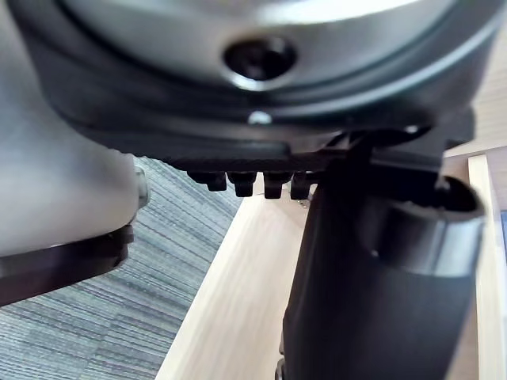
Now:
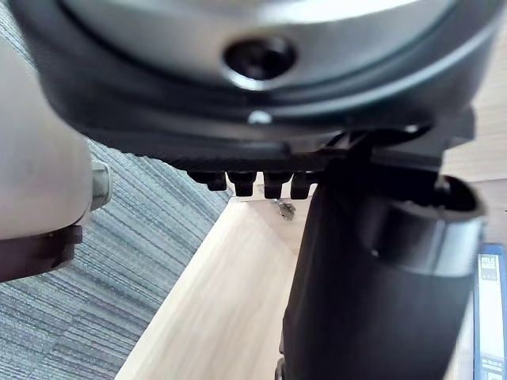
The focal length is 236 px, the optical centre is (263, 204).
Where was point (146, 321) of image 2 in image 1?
[180, 319]
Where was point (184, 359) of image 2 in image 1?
[220, 352]
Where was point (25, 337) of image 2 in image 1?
[69, 345]
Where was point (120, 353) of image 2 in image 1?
[159, 351]
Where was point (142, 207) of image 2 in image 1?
[163, 209]
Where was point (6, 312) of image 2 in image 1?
[48, 323]
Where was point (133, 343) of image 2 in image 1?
[170, 341]
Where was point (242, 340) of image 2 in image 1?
[273, 330]
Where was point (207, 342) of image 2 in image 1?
[240, 334]
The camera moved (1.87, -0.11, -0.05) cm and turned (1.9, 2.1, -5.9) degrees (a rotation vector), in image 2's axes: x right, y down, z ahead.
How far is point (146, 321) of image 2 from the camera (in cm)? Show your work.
Same point in image 1: (180, 319)
Lens distortion: small
Corrected for the turn = (180, 319) rotated by (-1.9, -2.1, 5.9) degrees = (156, 321)
Shift in x = 156 - 146 = 10 px
Pixels from centre = 156 - 263 = -107 px
Depth = (focal length * move right - pixels from centre * move ahead) / shift = (236 * 1.87 - (-107) * (-0.05)) / 10 = (441.32 - 5.35) / 10 = 435.97 / 10 = 43.6 cm
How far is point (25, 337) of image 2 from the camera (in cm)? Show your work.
Same point in image 1: (69, 345)
Lens distortion: too large to triangulate
Estimated depth: about 32.7 cm
